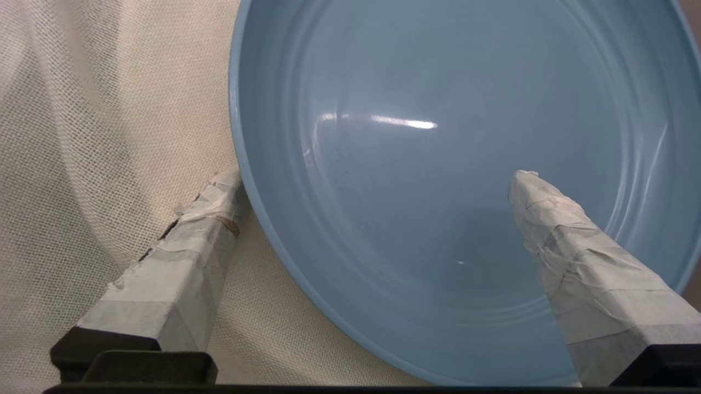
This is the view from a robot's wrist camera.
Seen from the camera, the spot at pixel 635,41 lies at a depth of 168 millimeters.
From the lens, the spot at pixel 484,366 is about 133 millimeters away.
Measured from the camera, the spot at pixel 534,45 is 175 millimeters away.
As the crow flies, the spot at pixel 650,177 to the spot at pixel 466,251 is 100 millimeters.
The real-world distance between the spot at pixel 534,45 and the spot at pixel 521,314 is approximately 129 millimeters.
